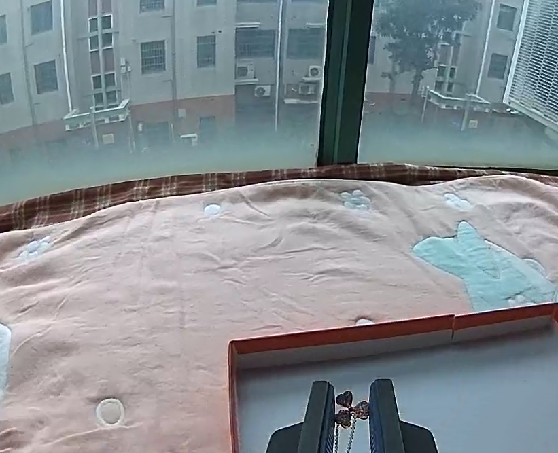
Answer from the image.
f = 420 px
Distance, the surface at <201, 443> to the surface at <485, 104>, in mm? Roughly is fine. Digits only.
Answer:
625
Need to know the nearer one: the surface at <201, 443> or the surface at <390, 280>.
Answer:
surface at <201, 443>
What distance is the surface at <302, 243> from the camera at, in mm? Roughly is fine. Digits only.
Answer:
460
